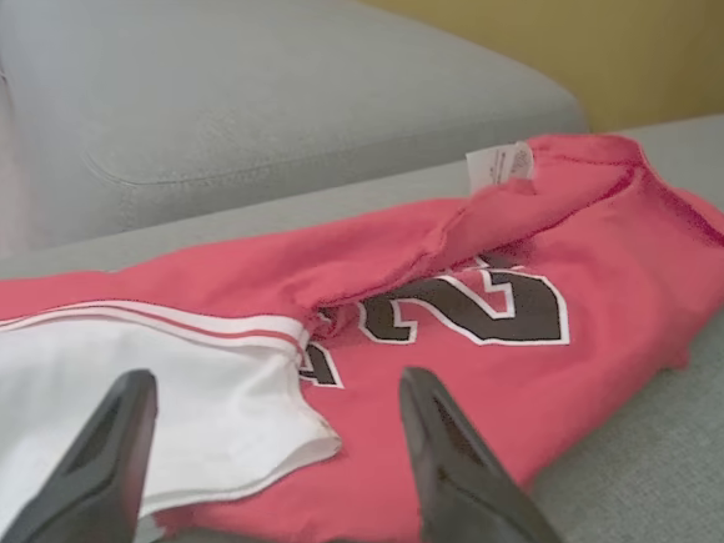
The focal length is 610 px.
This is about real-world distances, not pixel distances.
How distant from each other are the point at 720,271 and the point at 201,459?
0.23 meters

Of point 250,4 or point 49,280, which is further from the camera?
point 250,4

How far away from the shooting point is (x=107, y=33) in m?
0.78

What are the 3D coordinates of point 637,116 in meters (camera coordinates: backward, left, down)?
(-0.737, -0.300, -0.168)

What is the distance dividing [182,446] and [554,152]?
1.012 ft

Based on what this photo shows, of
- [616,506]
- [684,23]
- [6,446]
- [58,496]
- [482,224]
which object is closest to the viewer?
[58,496]

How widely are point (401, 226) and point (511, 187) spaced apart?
0.264ft

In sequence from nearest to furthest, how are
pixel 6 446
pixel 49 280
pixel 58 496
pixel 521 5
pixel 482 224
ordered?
pixel 58 496
pixel 6 446
pixel 49 280
pixel 482 224
pixel 521 5

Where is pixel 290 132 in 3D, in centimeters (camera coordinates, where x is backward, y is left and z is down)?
(-55.7, 6.6, -12.3)

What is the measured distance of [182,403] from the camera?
0.20 m

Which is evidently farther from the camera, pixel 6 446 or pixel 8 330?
pixel 8 330

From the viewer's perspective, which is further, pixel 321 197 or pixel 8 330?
pixel 321 197

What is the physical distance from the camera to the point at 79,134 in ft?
1.86

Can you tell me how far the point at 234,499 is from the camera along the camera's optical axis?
0.17 metres

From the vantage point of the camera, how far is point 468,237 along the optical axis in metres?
0.28

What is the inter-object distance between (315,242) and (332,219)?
9.0 cm

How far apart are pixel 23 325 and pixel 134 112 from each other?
0.41m

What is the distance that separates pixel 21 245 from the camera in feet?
3.31

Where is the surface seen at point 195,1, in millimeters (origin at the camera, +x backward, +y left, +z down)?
(-912, 246, -395)

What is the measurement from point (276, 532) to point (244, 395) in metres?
0.05

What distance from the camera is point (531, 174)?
14.46 inches

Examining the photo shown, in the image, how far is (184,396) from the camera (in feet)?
0.66

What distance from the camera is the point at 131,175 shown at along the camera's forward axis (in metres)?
0.50
